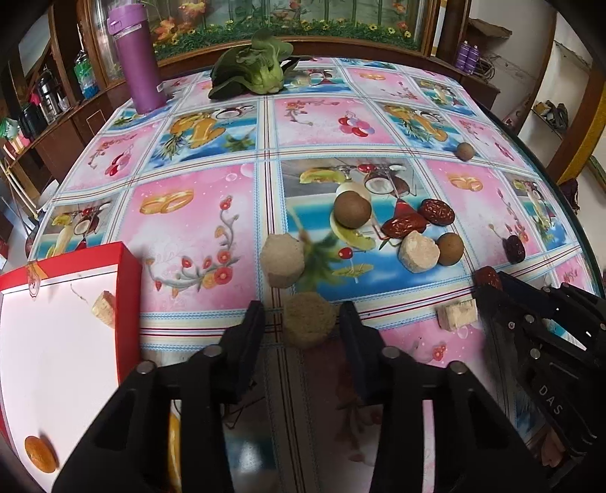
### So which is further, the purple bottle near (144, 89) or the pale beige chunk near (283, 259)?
The purple bottle.

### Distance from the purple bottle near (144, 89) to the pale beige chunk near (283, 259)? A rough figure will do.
15 in.

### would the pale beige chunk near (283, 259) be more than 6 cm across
No.

